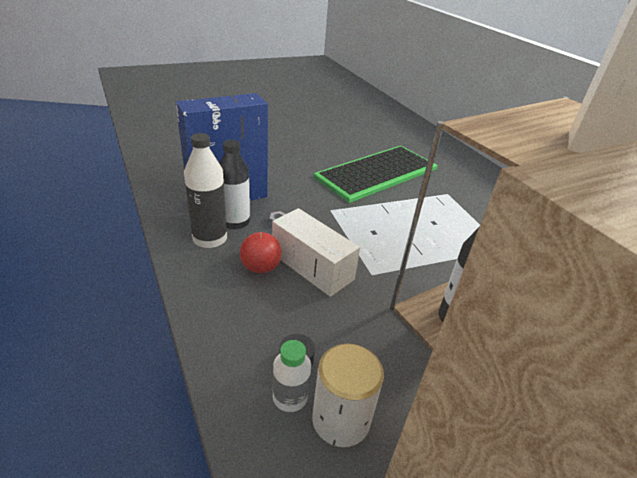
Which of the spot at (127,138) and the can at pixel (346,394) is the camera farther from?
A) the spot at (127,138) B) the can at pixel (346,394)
A) the spot at (127,138)
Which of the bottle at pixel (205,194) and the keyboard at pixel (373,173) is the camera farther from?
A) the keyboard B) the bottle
A) the keyboard
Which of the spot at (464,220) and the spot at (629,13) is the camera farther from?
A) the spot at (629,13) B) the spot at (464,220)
B) the spot at (464,220)
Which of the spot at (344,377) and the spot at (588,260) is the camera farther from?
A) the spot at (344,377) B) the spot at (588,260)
A) the spot at (344,377)
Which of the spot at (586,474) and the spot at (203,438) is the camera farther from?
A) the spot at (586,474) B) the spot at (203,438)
B) the spot at (203,438)
